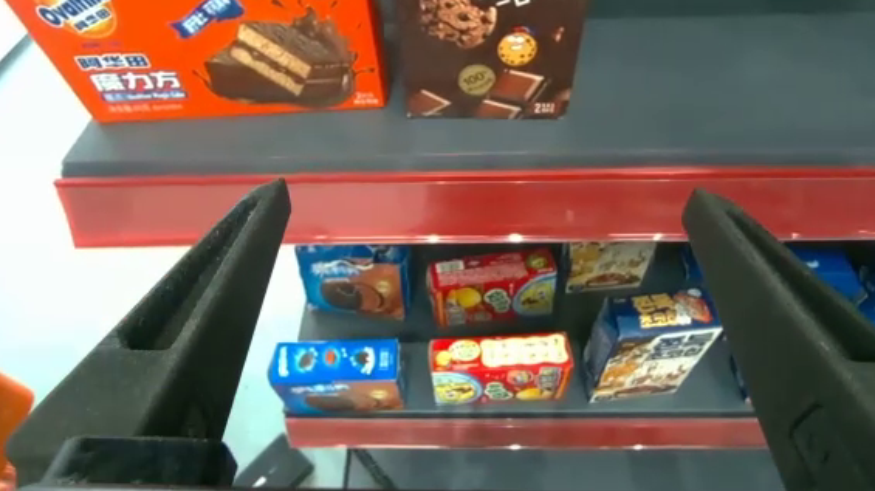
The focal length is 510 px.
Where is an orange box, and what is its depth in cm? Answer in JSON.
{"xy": [206, 24], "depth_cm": 23.8}
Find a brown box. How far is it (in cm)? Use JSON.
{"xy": [493, 24], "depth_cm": 22.7}
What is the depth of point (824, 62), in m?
0.307
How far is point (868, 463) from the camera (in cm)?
7.1
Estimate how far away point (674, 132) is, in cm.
26.6
